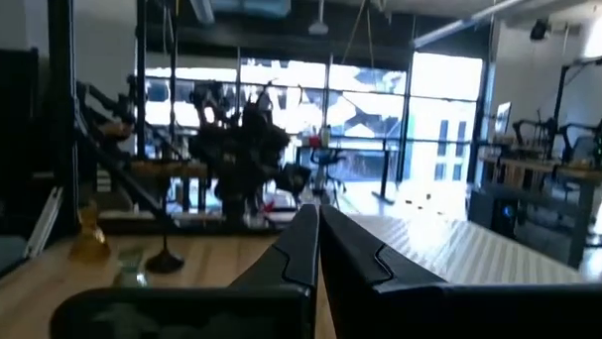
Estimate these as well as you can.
How far off is the surface at x=31, y=56 from whoever took this picture? (in metres)
2.38
How far off is the surface at x=547, y=208 from whoever took this picture? (in metres)
3.17
How far off is the surface at x=189, y=17 from whoever took this picture? (in metres)
4.57
How far off is the surface at x=507, y=177 from whoever took this picture? (in metres)
3.70
How far off is the surface at x=399, y=115 from whoever took this picture? (in metres)
5.02
How far off is the surface at x=199, y=60 from whoever took this picture? (in metres)
4.70
How far back from the lens is the surface at x=500, y=173? (in metres)
3.77
